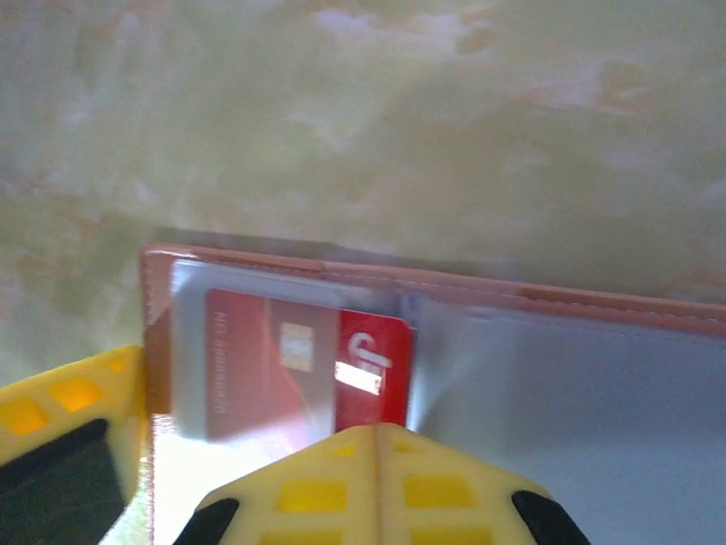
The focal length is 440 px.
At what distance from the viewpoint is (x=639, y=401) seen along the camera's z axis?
0.086 meters

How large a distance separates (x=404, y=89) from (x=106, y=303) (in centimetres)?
11.4

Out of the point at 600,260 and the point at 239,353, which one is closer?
the point at 600,260

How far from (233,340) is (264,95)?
0.064 meters

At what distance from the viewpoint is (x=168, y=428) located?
5.22 inches

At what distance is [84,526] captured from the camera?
10.5 centimetres

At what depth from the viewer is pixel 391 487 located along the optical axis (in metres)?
0.066

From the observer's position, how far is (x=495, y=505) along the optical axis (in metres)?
0.060

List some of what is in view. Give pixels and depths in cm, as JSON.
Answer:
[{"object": "flat pinkish-brown leather-like card holder", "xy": [545, 305], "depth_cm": 9.0}]

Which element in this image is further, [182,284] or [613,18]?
[182,284]

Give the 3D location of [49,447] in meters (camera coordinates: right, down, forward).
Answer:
(-0.064, 0.036, 0.089)

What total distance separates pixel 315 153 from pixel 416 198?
28 millimetres

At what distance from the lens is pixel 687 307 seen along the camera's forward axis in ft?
0.265

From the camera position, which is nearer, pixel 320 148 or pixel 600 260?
pixel 600 260

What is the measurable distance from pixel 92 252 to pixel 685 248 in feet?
0.521

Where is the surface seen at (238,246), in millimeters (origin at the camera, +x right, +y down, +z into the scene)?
(-34, -7, 118)

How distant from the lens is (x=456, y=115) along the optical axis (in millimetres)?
93

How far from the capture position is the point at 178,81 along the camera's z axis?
0.120 m
